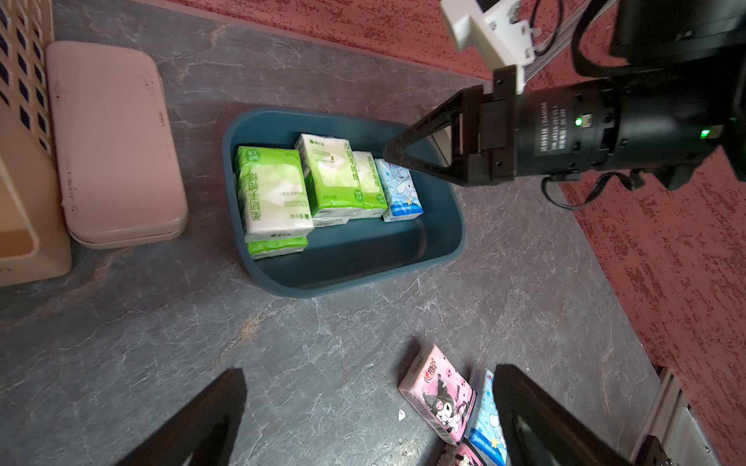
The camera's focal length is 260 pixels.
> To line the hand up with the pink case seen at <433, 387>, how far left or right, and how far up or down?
right by 6.3 cm, down by 15.7 cm
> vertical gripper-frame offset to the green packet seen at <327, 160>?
up by 3.0 cm
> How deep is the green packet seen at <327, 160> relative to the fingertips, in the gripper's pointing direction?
19.2 cm
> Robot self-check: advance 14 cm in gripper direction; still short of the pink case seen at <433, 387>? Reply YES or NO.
NO
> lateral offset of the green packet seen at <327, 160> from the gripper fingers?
left by 4.1 cm
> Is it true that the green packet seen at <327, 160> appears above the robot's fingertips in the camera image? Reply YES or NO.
YES
